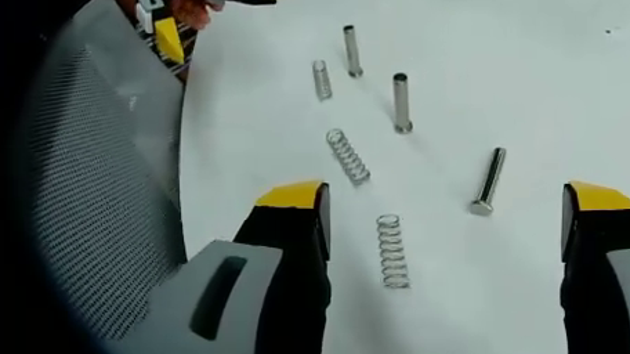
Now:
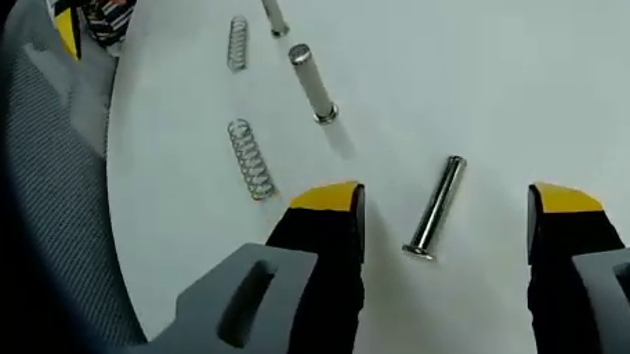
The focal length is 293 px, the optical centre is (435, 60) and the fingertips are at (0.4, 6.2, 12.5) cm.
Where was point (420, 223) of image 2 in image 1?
[480, 187]
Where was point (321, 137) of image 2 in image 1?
[401, 142]
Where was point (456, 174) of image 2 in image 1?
[501, 158]
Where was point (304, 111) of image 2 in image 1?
[385, 126]
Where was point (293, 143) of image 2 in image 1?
[379, 146]
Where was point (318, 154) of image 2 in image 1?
[401, 152]
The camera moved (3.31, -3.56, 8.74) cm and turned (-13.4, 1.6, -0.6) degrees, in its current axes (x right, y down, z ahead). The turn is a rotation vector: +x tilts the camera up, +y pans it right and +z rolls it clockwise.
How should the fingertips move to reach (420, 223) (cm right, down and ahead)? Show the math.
In image 1: (480, 187)
Lens distortion: large, but it has little effect on this depth
With the camera's turn undone = (480, 187) rotated by (13.4, -1.6, 0.6) degrees = (468, 112)
Disparity in y = 112 - 223 = -111 px
Pixels from centre = 112 - 60 = 52 px
Depth = (focal length × move down - pixels from centre × move ahead) / disparity = (293 × (-3.56) - 52 × 8.74) / (-111) = (-1043.08 - 454.48) / (-111) = -1497.56 / (-111) = 13.5 cm
Right of the camera ≈ -0.8 cm
Down from the camera ≈ 8.5 cm
From the fingertips = (right, down, depth) - fingertips = (-0.8, 8.5, 13.5) - (0.4, 6.2, 12.5) = (-1.2, 2.3, 1.0) cm
Between the fingers? no
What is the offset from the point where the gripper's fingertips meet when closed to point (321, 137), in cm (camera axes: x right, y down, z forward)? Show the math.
In image 1: (401, 142)
Lens distortion: too large to triangulate
Depth ≈ 16.2 cm
Right of the camera ≈ -6.8 cm
Down from the camera ≈ 4.6 cm
From the fingertips = (right, down, depth) - fingertips = (-6.8, 4.6, 16.2) - (0.4, 6.2, 12.5) = (-7.2, -1.6, 3.7) cm
Between the fingers? no
